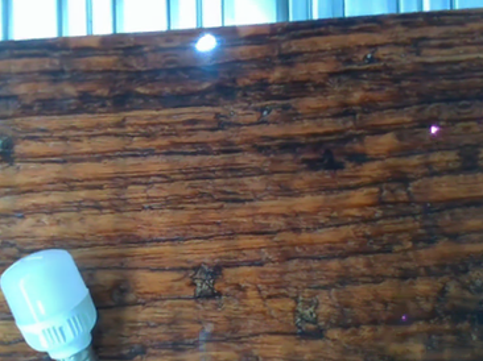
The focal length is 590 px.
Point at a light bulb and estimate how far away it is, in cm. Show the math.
Position in the image: (42, 285)
Opposite edges: (23, 334), (92, 305)
Size in pixels = √((92 − 23)² + (334 − 305)²) = 75 px
Real size ≈ 4.7 cm
Distance = focal length × real size / size in pixels = 590 × 4.7 / 75 = 37.0 cm
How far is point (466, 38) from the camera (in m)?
0.432
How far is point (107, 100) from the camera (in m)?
0.432
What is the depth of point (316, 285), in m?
0.429
